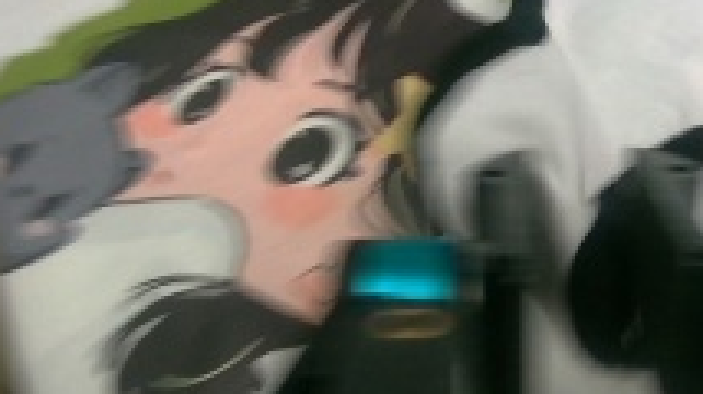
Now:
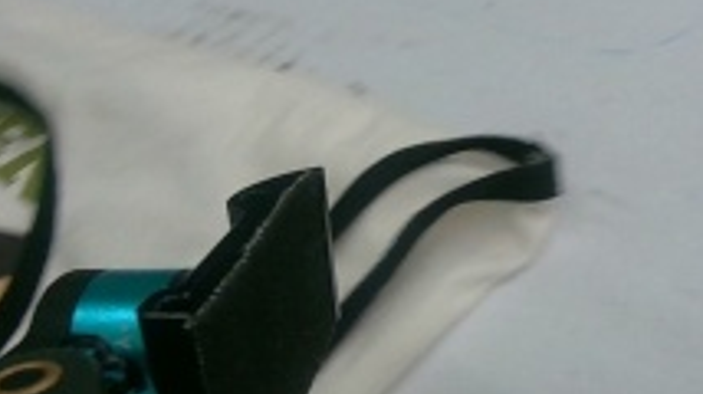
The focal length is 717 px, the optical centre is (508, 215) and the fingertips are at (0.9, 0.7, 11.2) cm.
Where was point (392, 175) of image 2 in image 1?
out of view
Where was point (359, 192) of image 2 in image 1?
out of view
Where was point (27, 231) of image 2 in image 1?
[497, 23]
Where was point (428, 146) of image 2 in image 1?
out of view
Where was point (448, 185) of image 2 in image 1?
out of view
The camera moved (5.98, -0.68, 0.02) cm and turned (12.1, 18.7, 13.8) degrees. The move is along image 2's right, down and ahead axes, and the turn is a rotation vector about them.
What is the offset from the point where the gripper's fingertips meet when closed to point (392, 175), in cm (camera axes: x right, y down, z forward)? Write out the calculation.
Same point in image 1: out of view, so can't triangulate
Depth ~ 20.1 cm
Right of the camera = (x - centre x) * depth / focal length = (392 - 508) * 20.1 / 717 = -3.3 cm
Down from the camera = (y - centre y) * depth / focal length = (175 - 215) * 20.1 / 717 = -1.1 cm
From the fingertips = (right, down, depth) - fingertips = (-3.3, -1.1, 20.1) - (0.9, 0.7, 11.2) = (-4.2, -1.8, 8.9) cm
If I closed now, would that point be between the fingertips? no
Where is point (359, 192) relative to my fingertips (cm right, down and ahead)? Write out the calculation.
Same point in image 1: out of view, so can't triangulate
Depth ~ 19.5 cm
Right of the camera = (x - centre x) * depth / focal length = (359 - 508) * 19.5 / 717 = -4.1 cm
Down from the camera = (y - centre y) * depth / focal length = (192 - 215) * 19.5 / 717 = -0.6 cm
From the fingertips = (right, down, depth) - fingertips = (-4.1, -0.6, 19.5) - (0.9, 0.7, 11.2) = (-5.0, -1.3, 8.3) cm
If I closed now, would that point be between the fingertips? no
